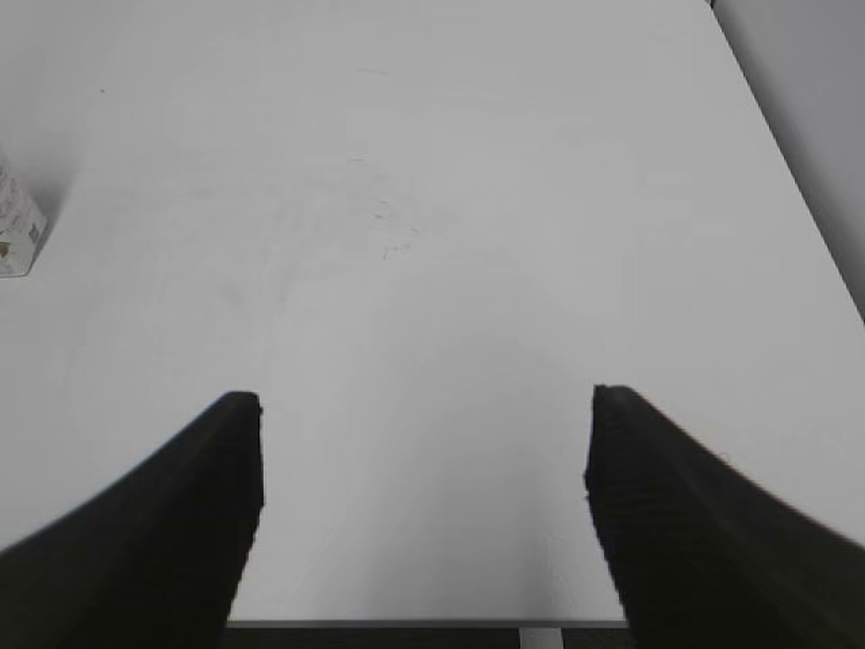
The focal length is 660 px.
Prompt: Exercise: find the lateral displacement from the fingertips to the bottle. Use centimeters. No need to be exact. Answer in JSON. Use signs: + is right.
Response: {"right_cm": -26}

